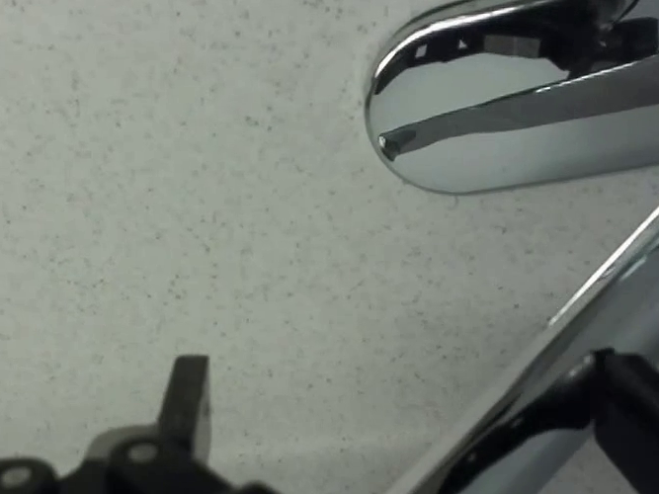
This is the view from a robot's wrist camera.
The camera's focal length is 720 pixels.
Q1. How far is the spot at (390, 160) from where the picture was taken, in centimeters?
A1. 23.7cm.

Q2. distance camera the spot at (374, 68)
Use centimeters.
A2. 22.6cm.

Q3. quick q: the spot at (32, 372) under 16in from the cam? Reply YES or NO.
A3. YES.

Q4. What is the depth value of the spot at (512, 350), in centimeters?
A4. 27.9cm.

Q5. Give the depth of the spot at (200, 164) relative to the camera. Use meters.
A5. 0.252m.

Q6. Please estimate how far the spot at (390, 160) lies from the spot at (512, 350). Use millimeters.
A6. 93mm.

